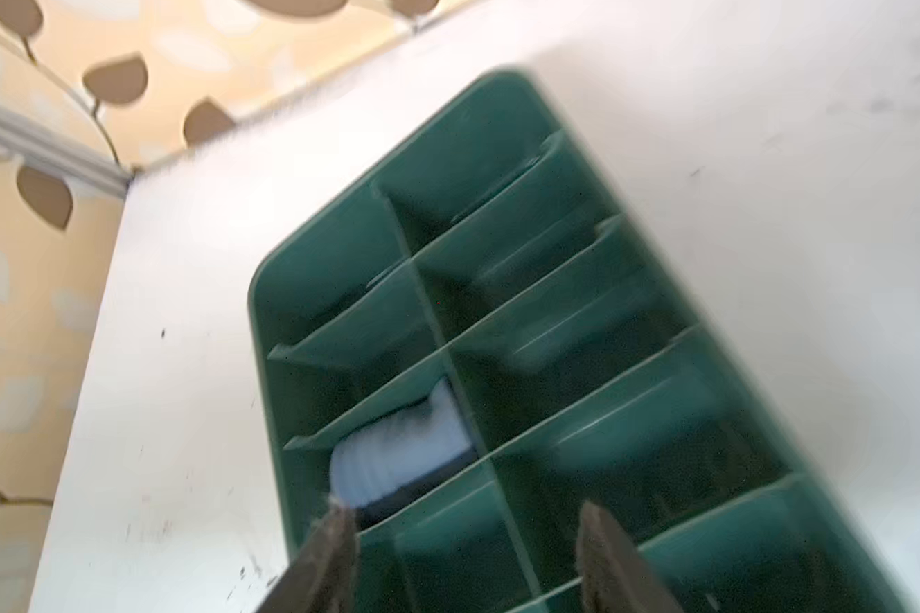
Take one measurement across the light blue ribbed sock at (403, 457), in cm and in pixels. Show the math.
Real size ≈ 4.1 cm
Edges: (379, 419), (416, 479)
Size in pixels = √((416 − 379)² + (479 − 419)²) = 70 px
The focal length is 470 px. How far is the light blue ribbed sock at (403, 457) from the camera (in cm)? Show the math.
Distance = focal length × real size ÷ size in pixels = 470 × 4.1 ÷ 70 = 27.5 cm
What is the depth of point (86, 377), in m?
0.620
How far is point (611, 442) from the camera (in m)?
0.263
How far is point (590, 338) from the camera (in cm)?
29.3
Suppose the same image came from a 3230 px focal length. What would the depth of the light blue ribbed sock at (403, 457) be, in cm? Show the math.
Distance = focal length × real size ÷ size in pixels = 3230 × 4.1 ÷ 70 = 189.2 cm
